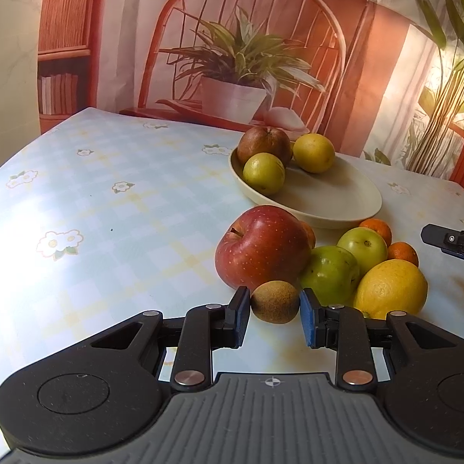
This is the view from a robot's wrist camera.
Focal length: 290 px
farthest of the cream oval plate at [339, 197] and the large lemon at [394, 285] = cream oval plate
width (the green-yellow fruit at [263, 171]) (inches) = 1.8
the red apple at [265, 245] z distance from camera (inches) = 7.1
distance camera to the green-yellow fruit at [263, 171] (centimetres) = 29.6
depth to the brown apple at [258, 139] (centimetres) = 32.4
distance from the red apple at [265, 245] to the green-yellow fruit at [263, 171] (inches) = 5.3
